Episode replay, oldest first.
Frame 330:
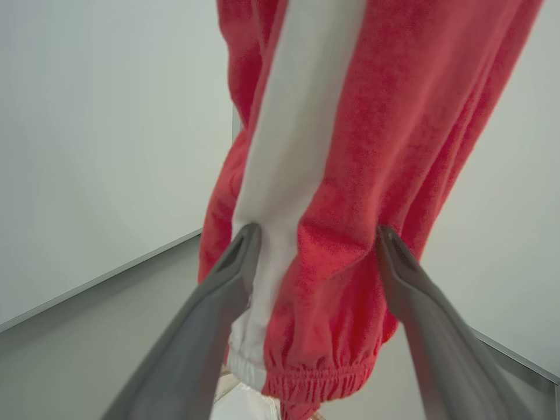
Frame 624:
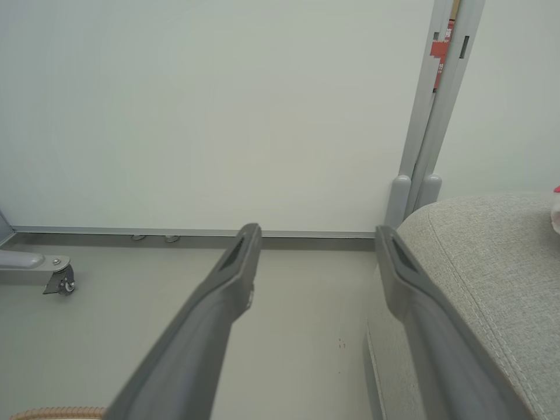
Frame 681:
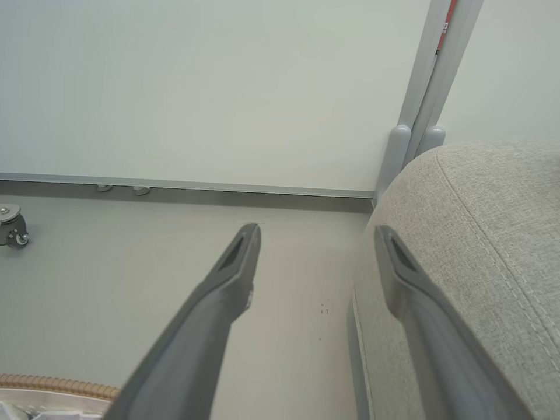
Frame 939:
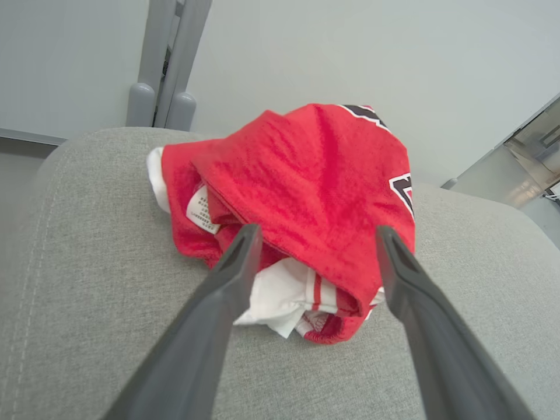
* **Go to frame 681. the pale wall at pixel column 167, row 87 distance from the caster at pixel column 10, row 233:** 17.2 in
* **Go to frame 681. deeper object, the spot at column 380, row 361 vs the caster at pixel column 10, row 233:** the caster at pixel column 10, row 233
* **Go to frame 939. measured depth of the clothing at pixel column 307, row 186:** 6.8 in
